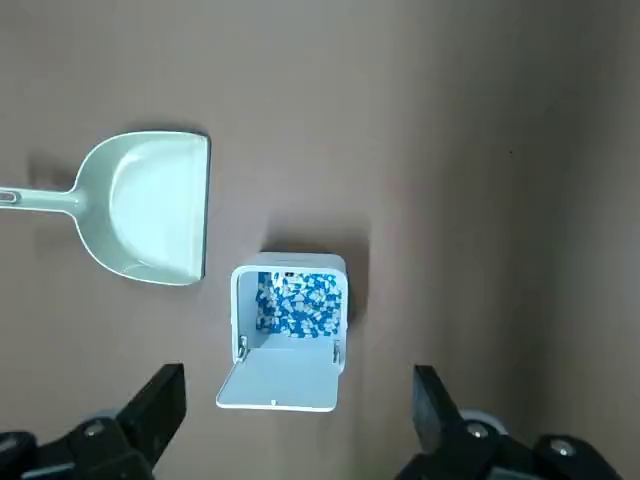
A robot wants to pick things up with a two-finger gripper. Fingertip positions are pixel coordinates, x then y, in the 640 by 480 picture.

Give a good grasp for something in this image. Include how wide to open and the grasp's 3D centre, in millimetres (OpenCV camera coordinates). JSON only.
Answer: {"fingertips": [[281, 250], [282, 277]], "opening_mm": 38, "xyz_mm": [-53, 25, 517]}

